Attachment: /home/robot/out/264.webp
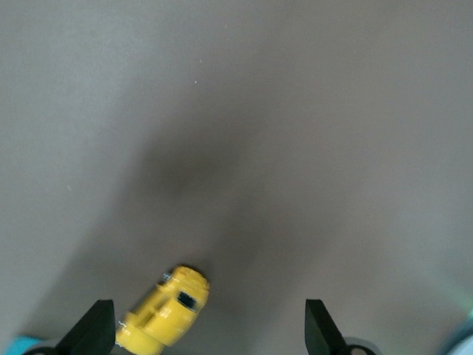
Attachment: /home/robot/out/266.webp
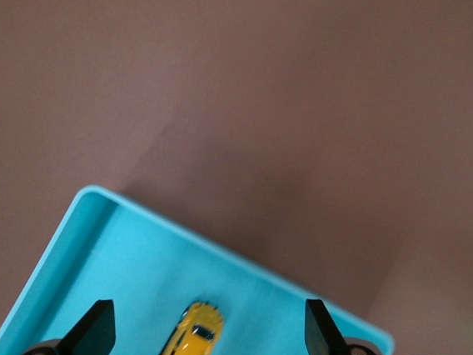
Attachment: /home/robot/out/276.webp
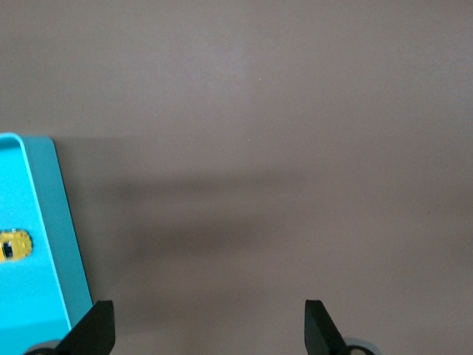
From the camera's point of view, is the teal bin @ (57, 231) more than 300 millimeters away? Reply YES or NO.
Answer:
YES.
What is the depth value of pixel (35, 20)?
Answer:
It's about 438 millimeters away.
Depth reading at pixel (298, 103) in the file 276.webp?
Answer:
500 millimeters.
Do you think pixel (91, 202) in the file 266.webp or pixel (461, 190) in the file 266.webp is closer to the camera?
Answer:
Closer: pixel (91, 202) in the file 266.webp
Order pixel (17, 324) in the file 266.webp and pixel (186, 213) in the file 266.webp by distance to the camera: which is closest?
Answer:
Pixel (17, 324) in the file 266.webp, I think.
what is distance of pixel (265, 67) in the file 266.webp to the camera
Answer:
Maybe 375 millimeters.
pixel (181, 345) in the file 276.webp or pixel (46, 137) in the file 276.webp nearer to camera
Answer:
Pixel (46, 137) in the file 276.webp.
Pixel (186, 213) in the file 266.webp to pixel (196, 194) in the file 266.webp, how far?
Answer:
I get 23 millimeters.
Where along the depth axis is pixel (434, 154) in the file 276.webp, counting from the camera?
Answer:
I'd say 541 millimeters.
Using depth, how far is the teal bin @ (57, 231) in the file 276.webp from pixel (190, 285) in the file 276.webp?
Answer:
They're about 226 millimeters apart.
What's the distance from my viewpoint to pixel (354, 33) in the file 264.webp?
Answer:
Approximately 318 millimeters.
